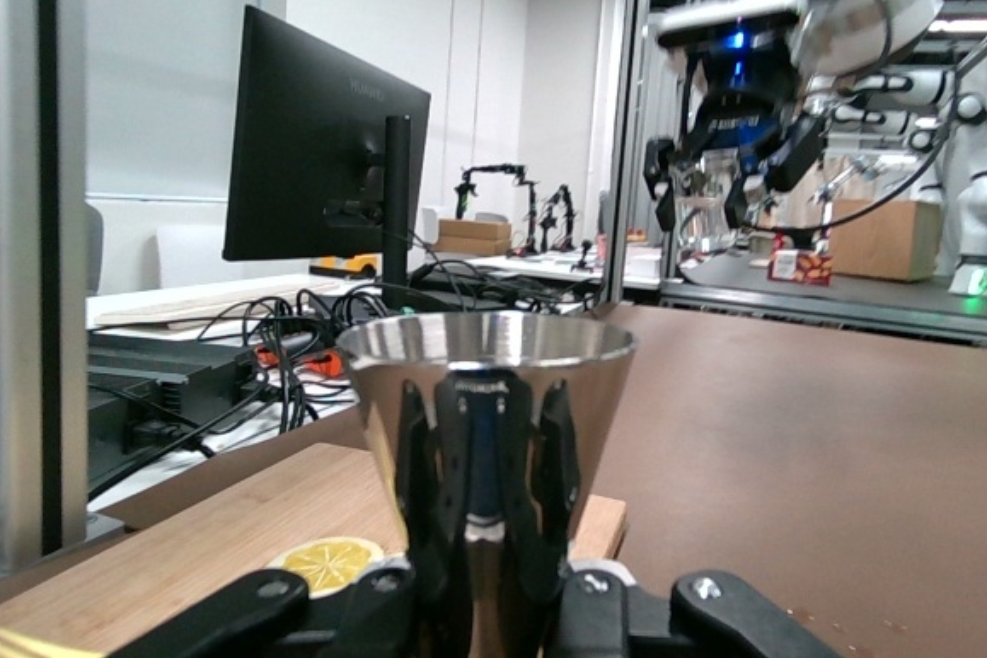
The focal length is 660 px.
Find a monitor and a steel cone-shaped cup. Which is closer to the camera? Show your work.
Monitor: pixel (324, 161), depth ~ 98.2 cm
Steel cone-shaped cup: pixel (488, 408), depth ~ 9.2 cm
Comparison: 9.2 < 98.2
Closer to the camera: steel cone-shaped cup
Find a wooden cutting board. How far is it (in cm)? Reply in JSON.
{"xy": [324, 493], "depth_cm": 41.6}
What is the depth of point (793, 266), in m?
2.449
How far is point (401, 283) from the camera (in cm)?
108.0
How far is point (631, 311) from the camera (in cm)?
136.9
